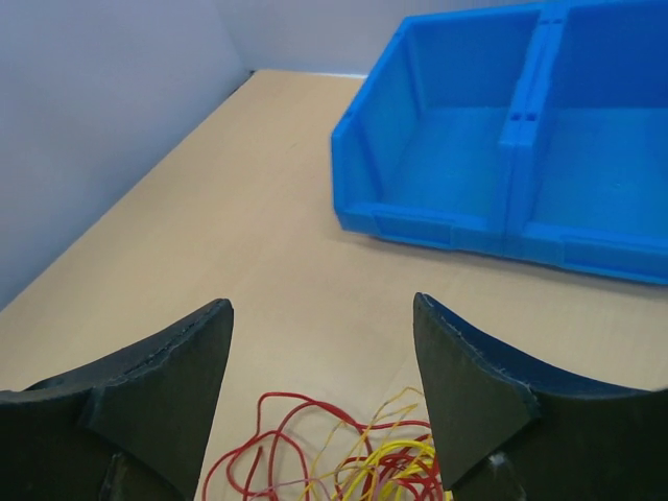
**Question:** Find the depth of the spot at pixel (427,423).
a. 60.6 centimeters
b. 14.5 centimeters
c. 123.9 centimeters
d. 29.7 centimeters
**Answer:** d

**Question:** How far away from the viewer does the spot at pixel (374,224) sit?
a. 38.2 centimeters
b. 20.3 centimeters
**Answer:** a

**Question:** Which is farther from the spot the photo was taken from, the spot at pixel (368,297) or the spot at pixel (203,147)?
a. the spot at pixel (203,147)
b. the spot at pixel (368,297)
**Answer:** a

**Question:** Find the distance between the spot at pixel (232,236) and the spot at pixel (427,423).
a. 30.6 centimeters
b. 16.6 centimeters
**Answer:** a

**Question:** Could you estimate how far the spot at pixel (211,76) is from the camera?
a. 42.4 centimeters
b. 73.5 centimeters
**Answer:** b

**Question:** From where this photo was taken, how far away is the spot at pixel (232,236)?
a. 104.2 centimeters
b. 48.9 centimeters
c. 221.6 centimeters
d. 471.6 centimeters
**Answer:** b

